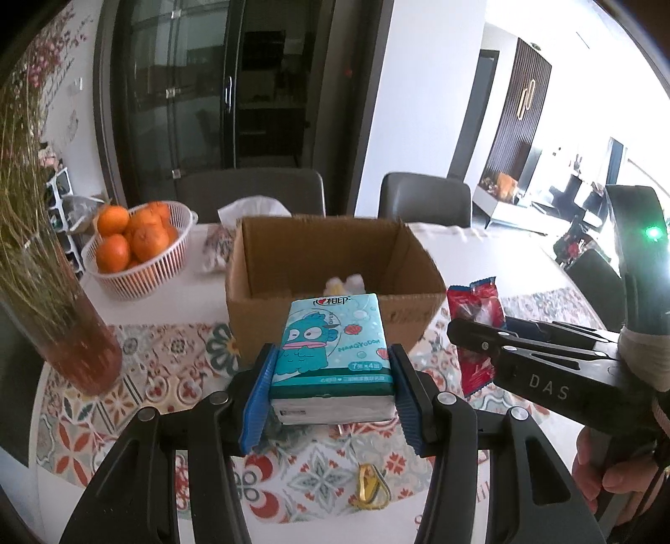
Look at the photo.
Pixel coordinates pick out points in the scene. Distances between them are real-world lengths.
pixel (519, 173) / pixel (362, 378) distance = 350.6 cm
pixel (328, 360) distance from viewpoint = 10.6 cm
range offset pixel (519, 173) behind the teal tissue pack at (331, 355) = 222.1 cm
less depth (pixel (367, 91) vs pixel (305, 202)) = pixel (305, 202)
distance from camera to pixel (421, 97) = 109.1 cm
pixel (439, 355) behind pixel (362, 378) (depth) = 28.8 cm
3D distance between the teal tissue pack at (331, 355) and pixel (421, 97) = 153.9 cm
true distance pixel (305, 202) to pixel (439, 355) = 45.4 cm
